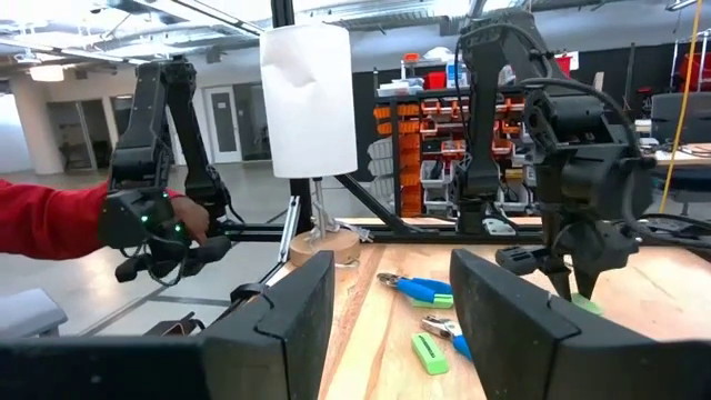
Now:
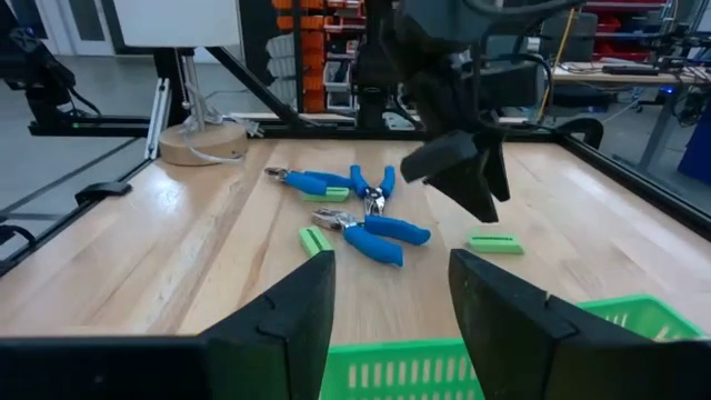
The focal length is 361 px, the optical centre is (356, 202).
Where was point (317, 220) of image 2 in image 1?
[427, 327]
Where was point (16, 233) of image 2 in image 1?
[196, 325]
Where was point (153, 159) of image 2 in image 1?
[284, 262]
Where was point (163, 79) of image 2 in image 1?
[295, 196]
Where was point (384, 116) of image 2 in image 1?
[485, 221]
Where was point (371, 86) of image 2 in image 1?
[472, 195]
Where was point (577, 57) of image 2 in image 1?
[701, 138]
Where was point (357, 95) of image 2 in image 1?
[457, 202]
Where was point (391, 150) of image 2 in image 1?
[493, 255]
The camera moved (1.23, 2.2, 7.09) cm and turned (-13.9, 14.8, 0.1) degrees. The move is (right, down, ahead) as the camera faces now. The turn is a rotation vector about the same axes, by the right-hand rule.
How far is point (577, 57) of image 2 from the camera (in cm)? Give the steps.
Same point in image 1: (701, 138)
Lens distortion: small
Without the rotation = (701, 138) rotated by (13.9, -14.8, -0.1) degrees = (571, 62)
Parallax in x = 571 - 577 = -6 px, too small to triangulate
Depth by eye ~ 269.5 cm
